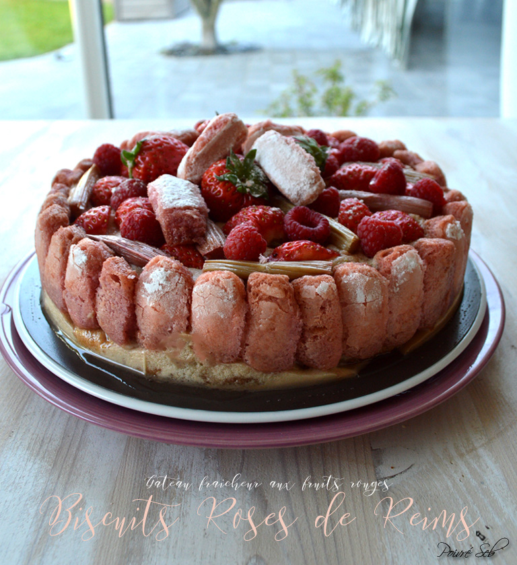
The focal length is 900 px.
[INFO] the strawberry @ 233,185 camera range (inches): 20.8
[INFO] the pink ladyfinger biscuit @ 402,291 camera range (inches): 19.3
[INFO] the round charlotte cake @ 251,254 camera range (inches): 19.2
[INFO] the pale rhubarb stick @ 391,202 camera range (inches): 21.7
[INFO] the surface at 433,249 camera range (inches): 19.8
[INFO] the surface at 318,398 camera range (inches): 18.3
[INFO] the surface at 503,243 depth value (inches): 27.0
